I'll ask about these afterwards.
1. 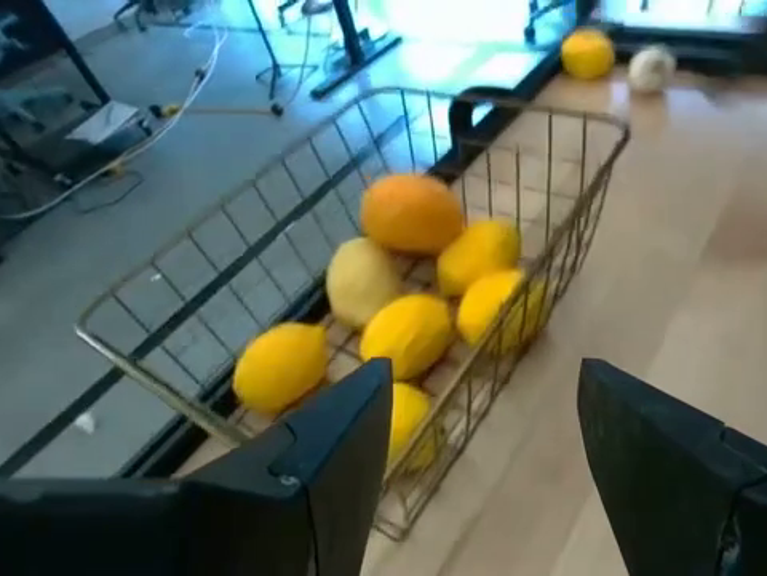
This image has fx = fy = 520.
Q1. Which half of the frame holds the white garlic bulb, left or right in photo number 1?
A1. right

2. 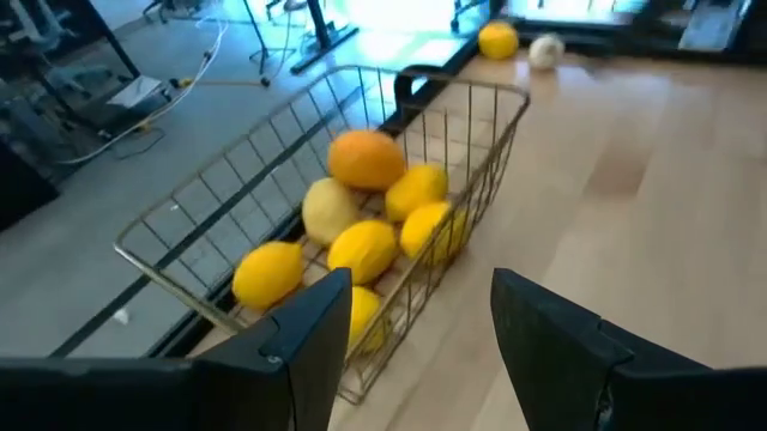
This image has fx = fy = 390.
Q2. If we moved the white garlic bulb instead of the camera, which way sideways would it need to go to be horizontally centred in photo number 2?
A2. left

